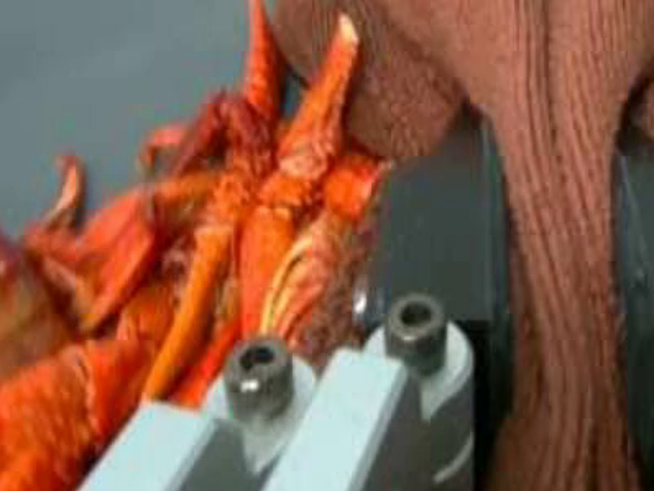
- sensor-to-surface at x=574, y=99 distance: 116 millimeters
- depth at the surface at x=20, y=421: 133 millimeters
- the surface at x=61, y=444 depth (from camera): 133 millimeters
- d(the surface at x=500, y=432, the surface at x=533, y=222): 22 millimeters
